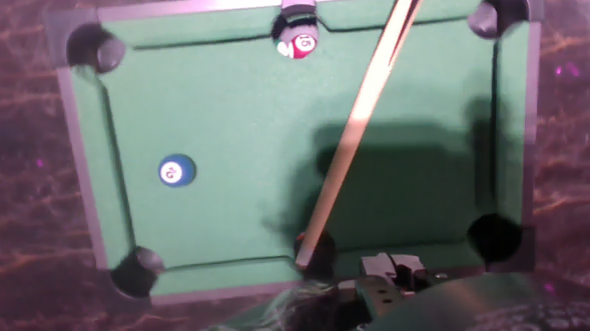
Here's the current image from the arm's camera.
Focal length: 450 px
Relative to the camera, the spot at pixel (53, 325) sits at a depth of 0.465m.
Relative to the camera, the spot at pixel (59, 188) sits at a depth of 0.430m.
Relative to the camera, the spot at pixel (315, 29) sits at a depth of 0.366m.
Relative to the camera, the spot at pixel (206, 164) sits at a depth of 0.363m.
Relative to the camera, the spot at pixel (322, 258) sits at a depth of 0.369m.
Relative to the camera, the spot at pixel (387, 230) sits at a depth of 0.371m.
